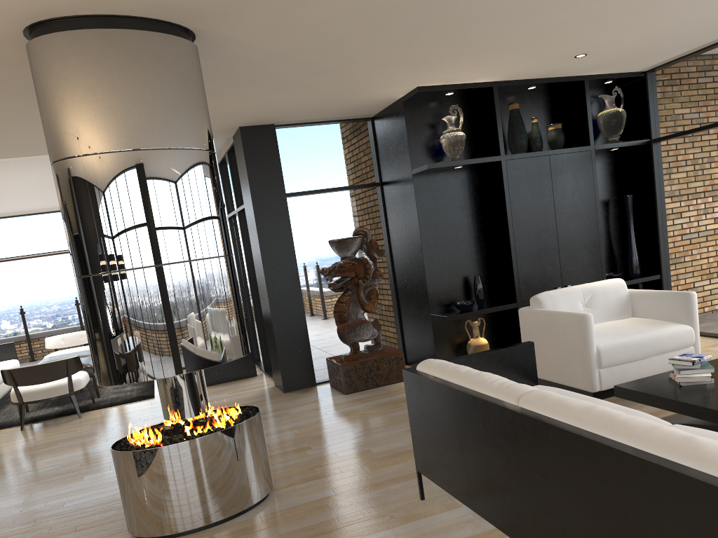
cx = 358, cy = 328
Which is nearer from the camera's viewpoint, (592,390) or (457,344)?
(592,390)

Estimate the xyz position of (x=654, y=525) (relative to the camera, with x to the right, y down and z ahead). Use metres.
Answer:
(0.83, 0.55, 1.73)

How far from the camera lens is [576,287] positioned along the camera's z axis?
4924 mm

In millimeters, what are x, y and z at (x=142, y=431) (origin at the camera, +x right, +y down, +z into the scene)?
(-1200, 575, 3433)

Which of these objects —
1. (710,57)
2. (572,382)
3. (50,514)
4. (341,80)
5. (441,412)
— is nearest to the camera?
(441,412)

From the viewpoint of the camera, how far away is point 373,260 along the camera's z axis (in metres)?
6.23

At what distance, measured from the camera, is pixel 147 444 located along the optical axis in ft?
11.2

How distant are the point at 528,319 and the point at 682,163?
9.24ft

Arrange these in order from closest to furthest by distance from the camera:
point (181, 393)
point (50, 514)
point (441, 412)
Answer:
point (441, 412) < point (181, 393) < point (50, 514)

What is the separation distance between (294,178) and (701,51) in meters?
4.04

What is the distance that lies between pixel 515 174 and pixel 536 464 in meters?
4.27

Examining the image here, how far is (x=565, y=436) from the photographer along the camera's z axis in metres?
2.05

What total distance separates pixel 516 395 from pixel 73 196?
7.78 feet

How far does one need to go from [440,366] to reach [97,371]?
5.99ft

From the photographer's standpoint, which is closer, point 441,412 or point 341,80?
point 441,412

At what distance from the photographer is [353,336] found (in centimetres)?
609

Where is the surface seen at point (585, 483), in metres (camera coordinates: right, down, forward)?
(0.73, 0.50, 2.00)

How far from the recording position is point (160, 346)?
129 inches

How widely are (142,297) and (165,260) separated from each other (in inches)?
8.9

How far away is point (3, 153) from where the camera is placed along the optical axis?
575 cm

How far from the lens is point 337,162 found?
6.60 m

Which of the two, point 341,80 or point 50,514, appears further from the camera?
point 341,80

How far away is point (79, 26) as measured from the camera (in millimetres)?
3039
